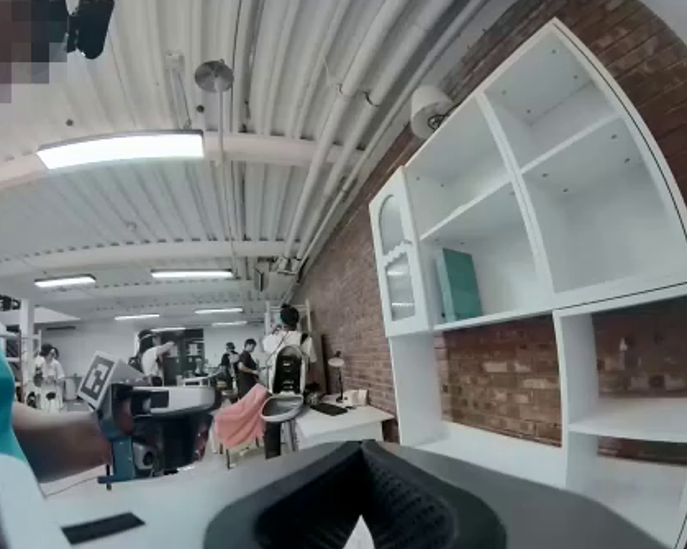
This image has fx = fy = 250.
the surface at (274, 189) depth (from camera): 2.673 metres
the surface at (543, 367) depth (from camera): 0.649 metres
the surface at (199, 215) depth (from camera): 2.897 metres
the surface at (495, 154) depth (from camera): 0.810 metres
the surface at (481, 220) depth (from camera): 0.735 metres
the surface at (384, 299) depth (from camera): 1.070 metres
